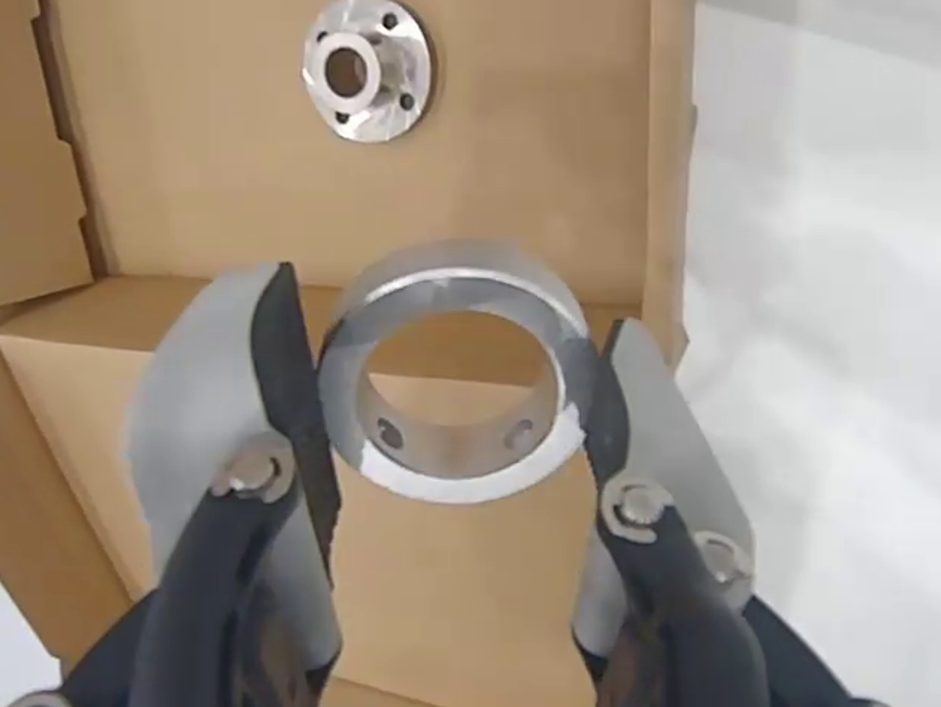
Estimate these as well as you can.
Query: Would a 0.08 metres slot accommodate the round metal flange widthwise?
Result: Yes.
